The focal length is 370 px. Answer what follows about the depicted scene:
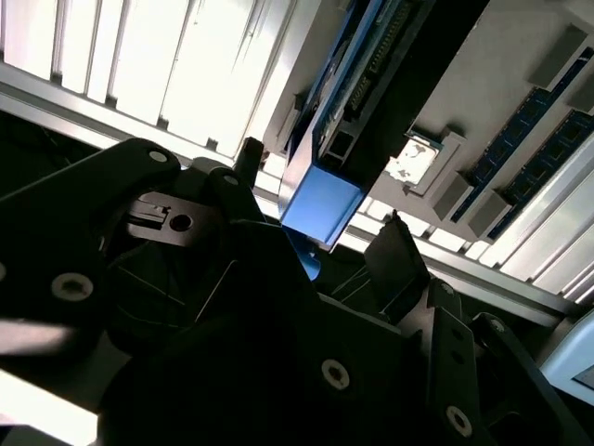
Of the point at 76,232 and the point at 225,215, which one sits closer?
the point at 76,232

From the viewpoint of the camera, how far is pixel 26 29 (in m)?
0.248

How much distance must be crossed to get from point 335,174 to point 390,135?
22 millimetres

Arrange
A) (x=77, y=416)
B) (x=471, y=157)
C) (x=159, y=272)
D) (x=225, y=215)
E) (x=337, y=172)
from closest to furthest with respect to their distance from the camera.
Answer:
(x=77, y=416), (x=225, y=215), (x=337, y=172), (x=471, y=157), (x=159, y=272)

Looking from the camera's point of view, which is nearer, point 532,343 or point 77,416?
point 77,416

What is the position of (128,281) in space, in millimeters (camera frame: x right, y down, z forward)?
(-646, 231, 1410)

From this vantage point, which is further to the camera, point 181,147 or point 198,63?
point 181,147

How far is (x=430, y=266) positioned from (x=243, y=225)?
0.946 feet

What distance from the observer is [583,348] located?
0.346 meters

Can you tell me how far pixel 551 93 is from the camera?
0.234 m

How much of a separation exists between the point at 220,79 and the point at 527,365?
0.805 feet

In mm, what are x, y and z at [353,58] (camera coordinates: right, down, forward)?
(22, -63, 141)

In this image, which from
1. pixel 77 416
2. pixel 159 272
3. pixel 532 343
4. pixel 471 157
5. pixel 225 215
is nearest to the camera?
pixel 77 416

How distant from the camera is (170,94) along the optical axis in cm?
26.8

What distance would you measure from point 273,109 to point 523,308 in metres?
0.314

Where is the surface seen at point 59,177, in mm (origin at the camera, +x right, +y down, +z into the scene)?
(-50, -9, 78)

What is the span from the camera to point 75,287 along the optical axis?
5.9 cm

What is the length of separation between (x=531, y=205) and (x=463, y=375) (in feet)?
0.934

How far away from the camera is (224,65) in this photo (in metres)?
0.257

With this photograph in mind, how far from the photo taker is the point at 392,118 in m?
0.119

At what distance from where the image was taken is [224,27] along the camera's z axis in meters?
0.245

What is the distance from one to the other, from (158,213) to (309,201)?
54 millimetres

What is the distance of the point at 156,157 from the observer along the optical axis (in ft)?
0.325
